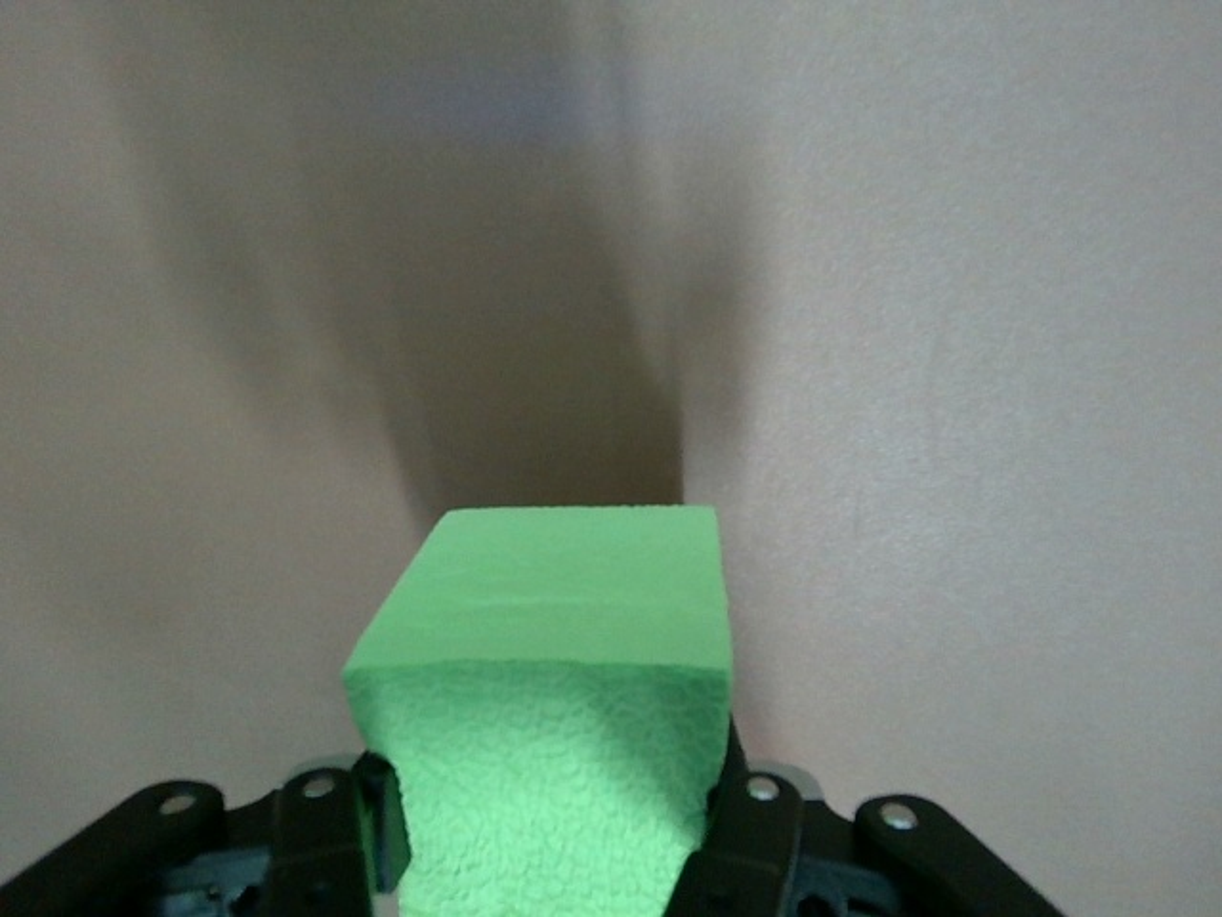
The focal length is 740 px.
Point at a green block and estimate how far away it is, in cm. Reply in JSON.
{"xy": [537, 679], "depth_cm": 10.8}
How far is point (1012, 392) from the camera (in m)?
0.171
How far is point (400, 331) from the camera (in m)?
0.182
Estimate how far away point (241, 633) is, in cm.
22.6
